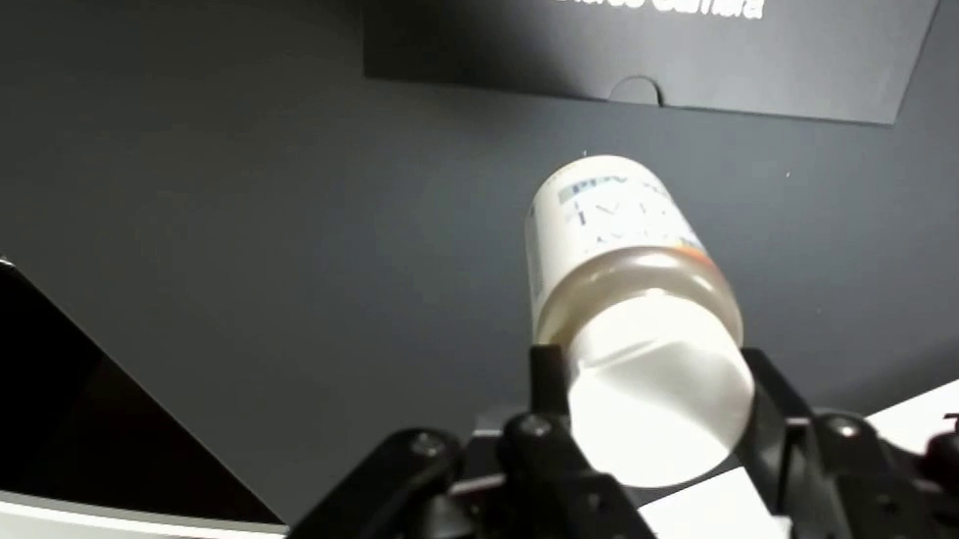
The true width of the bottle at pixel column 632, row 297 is 4.2 cm.
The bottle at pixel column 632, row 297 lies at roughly 16.2 cm from the camera.
